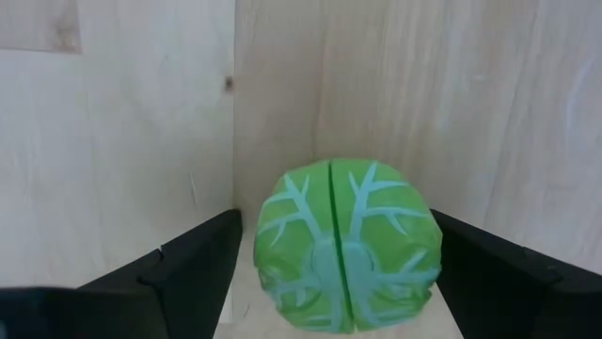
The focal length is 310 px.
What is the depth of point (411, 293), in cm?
7.8
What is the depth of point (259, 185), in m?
0.10
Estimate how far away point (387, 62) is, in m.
0.10
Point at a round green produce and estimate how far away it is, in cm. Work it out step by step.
Location: (347, 247)
Edges: (254, 246), (440, 246)
Span in the image = 440 - 254 = 186 px
True span: about 4.9 cm
Depth = focal length * true span / span in the image = 310 * 4.9 / 186 = 8.2 cm
